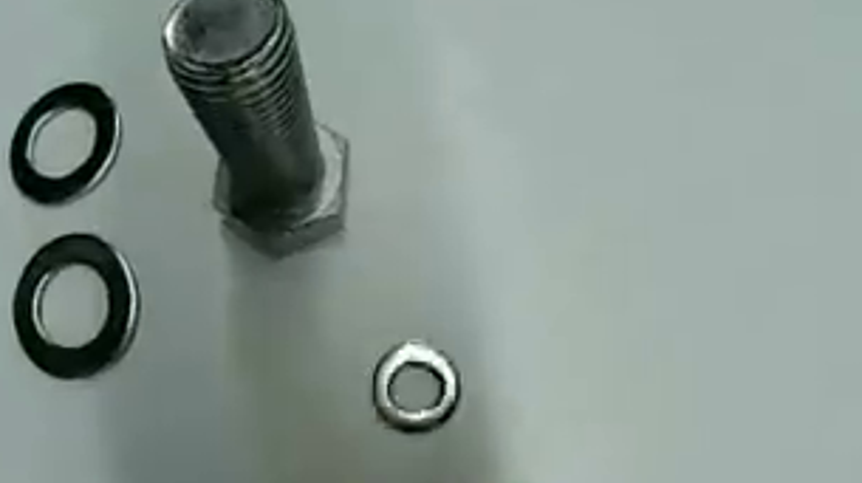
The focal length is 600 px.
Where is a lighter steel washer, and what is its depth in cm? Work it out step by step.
Position in the image: (414, 354)
Edges: (416, 340), (416, 430)
Size in pixels = 430 - 340 = 90 px
Real size ≈ 2.1 cm
Distance = focal length · real size / size in pixels = 600 · 2.1 / 90 = 14.0 cm
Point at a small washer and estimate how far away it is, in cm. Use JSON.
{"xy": [74, 249], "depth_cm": 14.0}
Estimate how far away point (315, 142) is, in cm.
11.7
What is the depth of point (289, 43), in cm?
8.3
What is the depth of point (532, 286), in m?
0.141
